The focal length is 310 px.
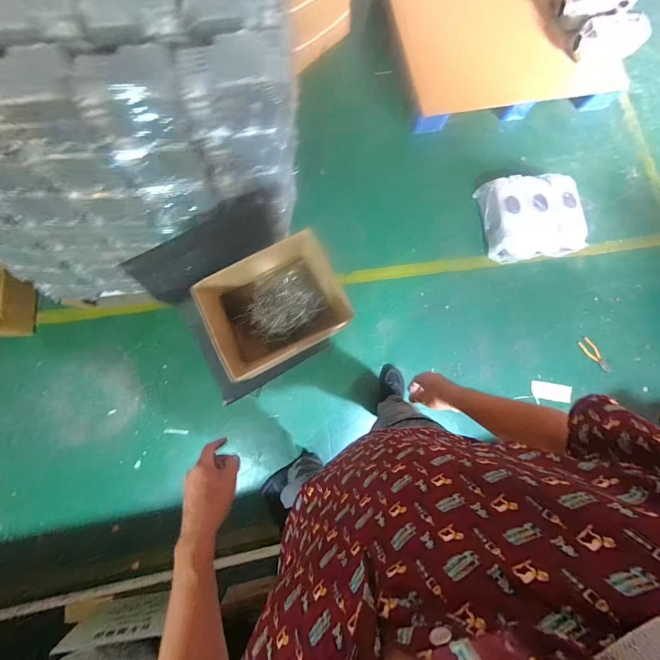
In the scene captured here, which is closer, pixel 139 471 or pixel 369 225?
pixel 139 471

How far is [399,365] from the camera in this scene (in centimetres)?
151.0

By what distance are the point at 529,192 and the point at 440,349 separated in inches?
35.26

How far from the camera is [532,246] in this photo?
1578 mm

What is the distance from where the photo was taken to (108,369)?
1418 mm

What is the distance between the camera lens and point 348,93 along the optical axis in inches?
64.08

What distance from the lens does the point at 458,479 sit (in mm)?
242

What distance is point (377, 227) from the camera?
1.82 meters

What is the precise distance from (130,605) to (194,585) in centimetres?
120.2

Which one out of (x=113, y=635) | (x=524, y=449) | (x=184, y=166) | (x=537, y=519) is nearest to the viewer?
(x=537, y=519)

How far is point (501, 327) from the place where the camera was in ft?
5.25

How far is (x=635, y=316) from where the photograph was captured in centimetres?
170.6

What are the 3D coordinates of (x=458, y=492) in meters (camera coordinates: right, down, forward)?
(0.096, 0.122, 0.233)

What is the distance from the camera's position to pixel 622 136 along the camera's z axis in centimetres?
187.2

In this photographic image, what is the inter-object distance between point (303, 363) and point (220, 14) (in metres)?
1.15

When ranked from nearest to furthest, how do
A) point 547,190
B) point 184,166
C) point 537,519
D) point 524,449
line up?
point 537,519 < point 524,449 < point 184,166 < point 547,190

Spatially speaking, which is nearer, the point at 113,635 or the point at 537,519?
the point at 537,519

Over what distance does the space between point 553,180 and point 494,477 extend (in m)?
1.85

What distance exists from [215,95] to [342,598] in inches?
31.98

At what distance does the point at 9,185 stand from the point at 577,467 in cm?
120.8

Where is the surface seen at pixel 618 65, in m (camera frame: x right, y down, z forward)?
(1.559, -1.431, 1.673)

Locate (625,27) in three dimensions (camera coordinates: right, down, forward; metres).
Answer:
(1.474, -1.509, 1.546)
